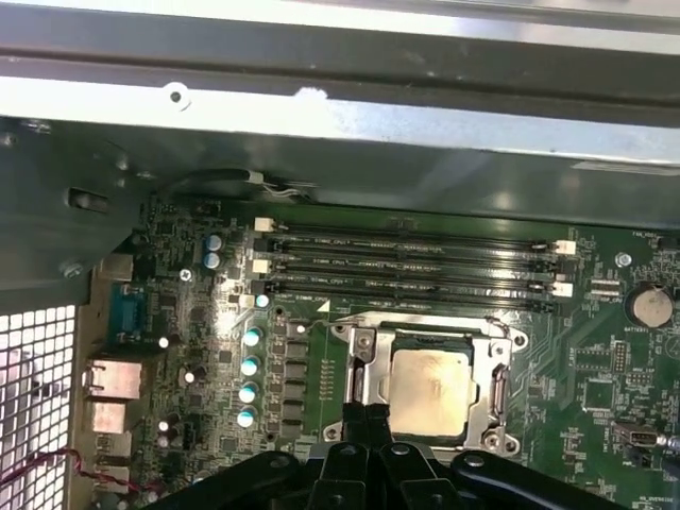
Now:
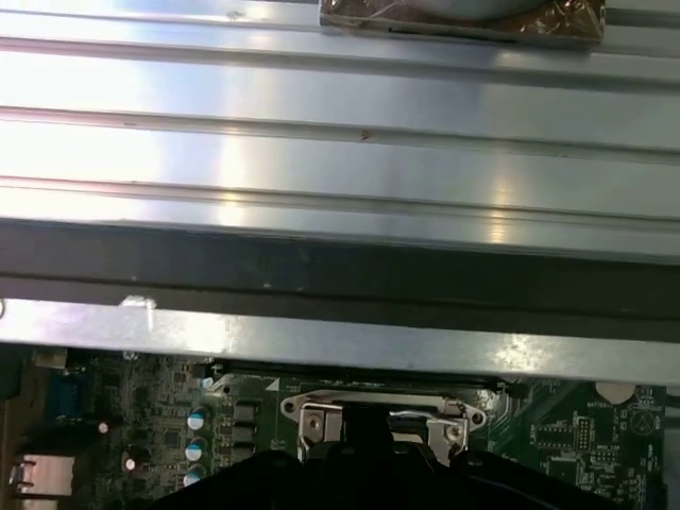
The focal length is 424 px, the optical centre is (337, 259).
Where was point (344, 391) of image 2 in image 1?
[392, 313]
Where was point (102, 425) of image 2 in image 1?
[162, 340]
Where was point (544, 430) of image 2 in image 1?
[582, 353]
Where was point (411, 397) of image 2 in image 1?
[456, 320]
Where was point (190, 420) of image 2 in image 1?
[245, 338]
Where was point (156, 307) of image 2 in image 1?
[327, 98]
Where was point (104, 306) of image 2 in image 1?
[281, 96]
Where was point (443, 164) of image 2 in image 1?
hidden
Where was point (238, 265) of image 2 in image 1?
[405, 57]
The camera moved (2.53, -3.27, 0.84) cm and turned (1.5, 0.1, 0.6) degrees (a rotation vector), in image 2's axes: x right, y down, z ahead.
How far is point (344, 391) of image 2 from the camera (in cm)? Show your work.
Same point in image 1: (392, 313)
Lens distortion: small
Corrected for the turn = (392, 313) rotated by (-1.5, -0.1, -0.6) degrees = (392, 324)
Disparity in y = 324 - 391 = -67 px
Pixels from centre = 324 - 259 = 65 px
Depth = (focal length * move down - pixels from centre * move ahead) / disparity = (424 * (-3.27) - 65 * 0.84) / (-67) = (-1386.48 - 54.6) / (-67) = -1441.08 / (-67) = 21.5 cm
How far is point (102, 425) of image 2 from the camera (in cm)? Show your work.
Same point in image 1: (162, 340)
Lens distortion: small
Corrected for the turn = (162, 340) rotated by (-1.5, -0.1, -0.6) degrees = (161, 353)
Disparity in y = 353 - 425 = -72 px
Pixels from centre = 353 - 259 = 94 px
Depth = (focal length * move down - pixels from centre * move ahead) / disparity = (424 * (-3.27) - 94 * 0.84) / (-72) = (-1386.48 - 78.96) / (-72) = -1465.44 / (-72) = 20.4 cm
